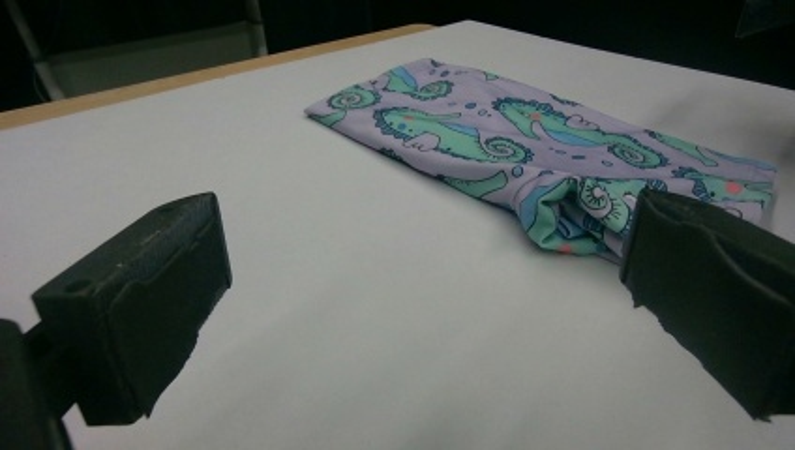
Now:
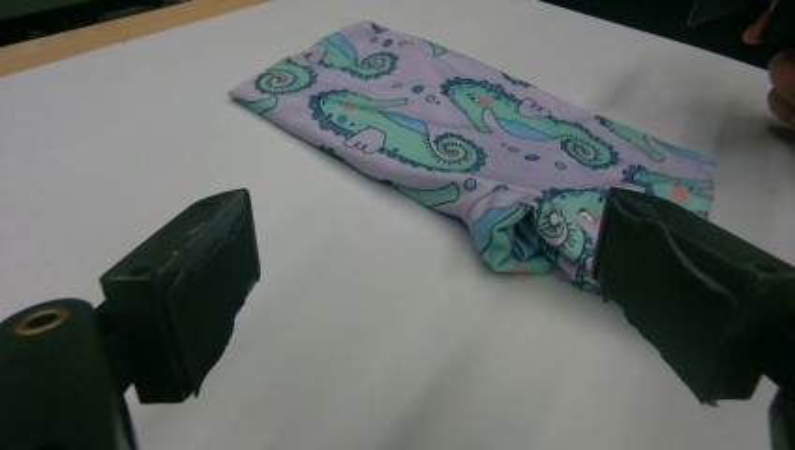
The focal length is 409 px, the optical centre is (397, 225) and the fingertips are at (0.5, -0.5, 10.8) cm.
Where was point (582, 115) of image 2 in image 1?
[630, 129]
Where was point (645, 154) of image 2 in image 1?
[697, 160]
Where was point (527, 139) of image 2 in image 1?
[574, 145]
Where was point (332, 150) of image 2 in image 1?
[391, 151]
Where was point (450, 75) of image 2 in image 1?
[501, 96]
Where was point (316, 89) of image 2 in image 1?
[380, 106]
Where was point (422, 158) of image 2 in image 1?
[473, 154]
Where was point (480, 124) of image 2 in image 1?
[529, 132]
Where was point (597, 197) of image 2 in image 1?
[643, 184]
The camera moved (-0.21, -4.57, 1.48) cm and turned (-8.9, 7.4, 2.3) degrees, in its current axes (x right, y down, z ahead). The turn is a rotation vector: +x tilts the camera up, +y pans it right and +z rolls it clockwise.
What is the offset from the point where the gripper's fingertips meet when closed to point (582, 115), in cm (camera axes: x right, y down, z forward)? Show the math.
In image 1: (630, 129)
Lens distortion: small
Corrected for the turn = (630, 129) rotated by (8.9, -7.4, -2.3) degrees = (569, 59)
Disparity in y = 59 - 115 = -56 px
Pixels from centre = 59 - 225 = -166 px
Depth = (focal length × move down - pixels from centre × move ahead) / disparity = (409 × (-4.57) - (-166) × 1.48) / (-56) = (-1869.13 - (-245.68)) / (-56) = -1623.45 / (-56) = 29.0 cm
Right of the camera = (x - centre x) × depth / focal length = (582 - 397) × 29.0 / 409 = 13.1 cm
Down from the camera = (y - centre y) × depth / focal length = (115 - 225) × 29.0 / 409 = -7.8 cm
From the fingertips = (right, down, depth) - fingertips = (13.1, -7.8, 29.0) - (0.5, -0.5, 10.8) = (12.6, -7.3, 18.2) cm
If I closed now, would that point be between the fingertips? no
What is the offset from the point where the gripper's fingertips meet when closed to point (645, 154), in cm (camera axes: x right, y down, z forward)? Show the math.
In image 1: (697, 160)
Lens distortion: small
Corrected for the turn = (697, 160) rotated by (8.9, -7.4, -2.3) degrees = (628, 90)
Disparity in y = 90 - 154 = -64 px
Pixels from centre = 90 - 225 = -135 px
Depth = (focal length × move down - pixels from centre × move ahead) / disparity = (409 × (-4.57) - (-135) × 1.48) / (-64) = (-1869.13 - (-199.8)) / (-64) = -1669.33 / (-64) = 26.1 cm
Right of the camera ≈ 16.0 cm
Down from the camera ≈ -4.6 cm
From the fingertips = (right, down, depth) - fingertips = (16.0, -4.6, 26.1) - (0.5, -0.5, 10.8) = (15.5, -4.1, 15.3) cm
If I closed now, would that point be between the fingertips? no
